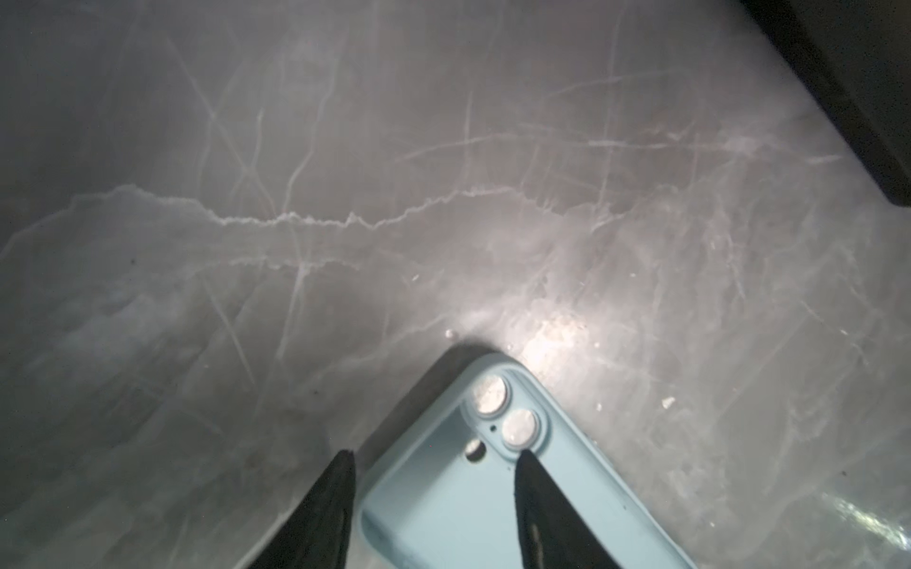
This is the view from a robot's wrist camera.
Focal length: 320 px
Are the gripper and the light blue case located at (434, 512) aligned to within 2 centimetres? No.
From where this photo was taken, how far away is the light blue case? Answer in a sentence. I'd say 11.5 centimetres.
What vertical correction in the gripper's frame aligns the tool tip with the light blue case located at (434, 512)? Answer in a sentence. You'd move 3.2 centimetres down.
